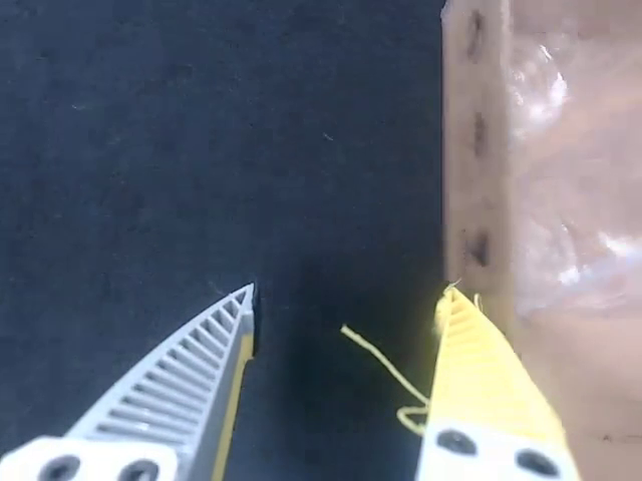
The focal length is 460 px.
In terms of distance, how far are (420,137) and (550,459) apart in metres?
0.123

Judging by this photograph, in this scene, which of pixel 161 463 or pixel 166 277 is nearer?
pixel 161 463

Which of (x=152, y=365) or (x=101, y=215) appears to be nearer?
(x=152, y=365)

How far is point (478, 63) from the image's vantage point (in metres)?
0.167

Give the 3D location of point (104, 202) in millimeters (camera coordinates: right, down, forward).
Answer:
(-74, -11, 166)

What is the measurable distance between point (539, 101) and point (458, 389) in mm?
126

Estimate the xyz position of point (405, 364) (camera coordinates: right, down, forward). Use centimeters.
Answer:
(3.3, 4.4, 15.5)

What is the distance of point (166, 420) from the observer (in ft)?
0.275

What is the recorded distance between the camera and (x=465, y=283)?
0.514ft

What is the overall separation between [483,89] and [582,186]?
5.1 centimetres

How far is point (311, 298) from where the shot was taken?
0.159 metres

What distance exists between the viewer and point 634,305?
0.519 ft

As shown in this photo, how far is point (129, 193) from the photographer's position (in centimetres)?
16.7

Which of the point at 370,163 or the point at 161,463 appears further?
the point at 370,163

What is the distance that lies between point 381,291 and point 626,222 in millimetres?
92

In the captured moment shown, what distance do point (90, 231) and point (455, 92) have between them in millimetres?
144

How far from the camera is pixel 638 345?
15.6 cm

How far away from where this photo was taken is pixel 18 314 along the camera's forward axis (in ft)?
0.517

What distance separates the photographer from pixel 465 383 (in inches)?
3.70

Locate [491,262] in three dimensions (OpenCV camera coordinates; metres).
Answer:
(0.062, 0.010, 0.158)

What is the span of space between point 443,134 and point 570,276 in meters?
0.067
